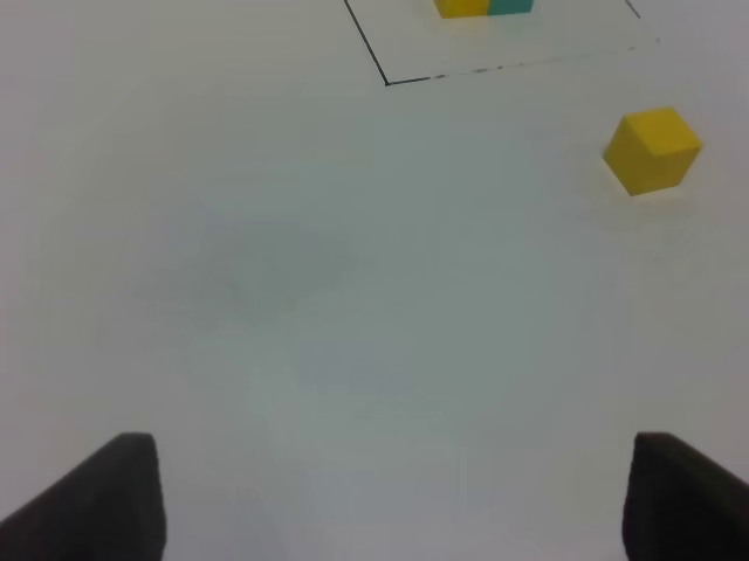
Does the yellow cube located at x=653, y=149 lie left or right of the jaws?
Aligning the TCP with the yellow cube located at x=653, y=149 requires a shift to the right.
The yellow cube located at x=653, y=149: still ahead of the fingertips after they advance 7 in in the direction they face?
yes
